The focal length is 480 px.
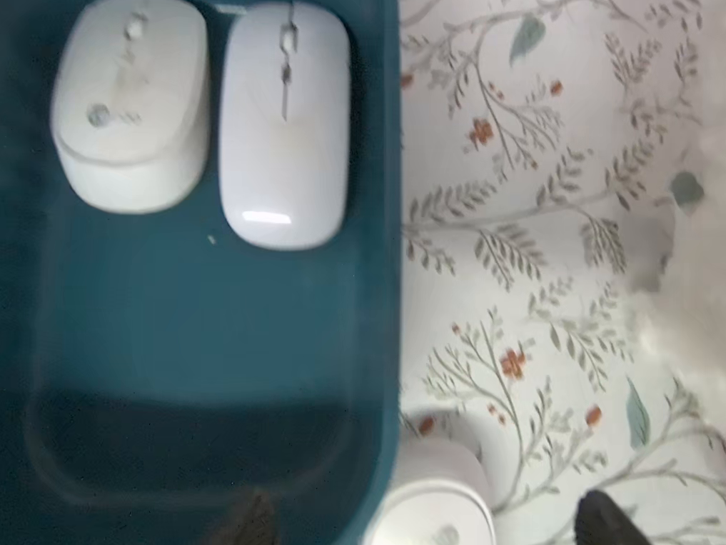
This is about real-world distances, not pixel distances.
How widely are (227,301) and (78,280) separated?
67mm

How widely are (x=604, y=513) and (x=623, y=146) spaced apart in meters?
0.22

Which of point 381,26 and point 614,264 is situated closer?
point 381,26

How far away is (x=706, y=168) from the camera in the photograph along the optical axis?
17.5 centimetres

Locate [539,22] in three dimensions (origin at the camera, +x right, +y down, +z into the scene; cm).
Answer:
(10.2, -13.4, 25.7)

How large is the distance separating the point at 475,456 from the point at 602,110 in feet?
0.62

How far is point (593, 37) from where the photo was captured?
0.26 m

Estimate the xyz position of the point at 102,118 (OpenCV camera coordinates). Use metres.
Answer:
(-0.108, -0.062, 0.217)

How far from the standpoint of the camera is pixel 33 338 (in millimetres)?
234

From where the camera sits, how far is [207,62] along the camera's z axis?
238mm

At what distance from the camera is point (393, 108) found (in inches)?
7.74

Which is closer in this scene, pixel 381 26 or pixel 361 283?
pixel 381 26

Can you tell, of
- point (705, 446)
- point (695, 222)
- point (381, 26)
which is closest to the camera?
point (695, 222)

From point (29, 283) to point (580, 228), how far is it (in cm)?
26.6

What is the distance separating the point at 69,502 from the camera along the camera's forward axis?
0.22 meters

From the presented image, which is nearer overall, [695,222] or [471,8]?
[695,222]

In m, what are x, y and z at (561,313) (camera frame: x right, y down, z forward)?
(0.104, 0.019, 0.238)

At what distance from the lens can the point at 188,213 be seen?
0.24 meters

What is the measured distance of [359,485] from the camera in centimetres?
19.2

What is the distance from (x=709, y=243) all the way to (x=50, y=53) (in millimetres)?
311

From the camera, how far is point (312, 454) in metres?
0.23

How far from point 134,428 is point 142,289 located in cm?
5.8

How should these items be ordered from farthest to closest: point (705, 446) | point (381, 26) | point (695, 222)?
point (705, 446) → point (381, 26) → point (695, 222)
